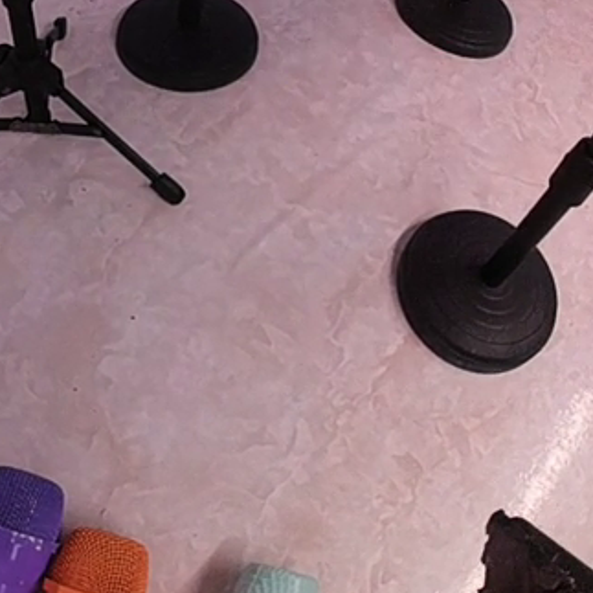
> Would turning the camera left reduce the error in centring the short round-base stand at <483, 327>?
no
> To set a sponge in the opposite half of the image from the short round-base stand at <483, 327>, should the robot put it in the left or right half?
left
